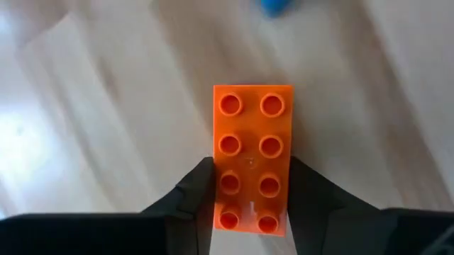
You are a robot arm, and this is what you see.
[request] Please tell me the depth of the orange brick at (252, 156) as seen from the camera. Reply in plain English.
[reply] The depth is 8.8 centimeters.
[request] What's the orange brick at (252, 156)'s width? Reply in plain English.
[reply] Around 2.9 centimeters, I'd say.
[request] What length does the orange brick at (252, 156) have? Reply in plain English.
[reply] I'd guess 5.8 centimeters.
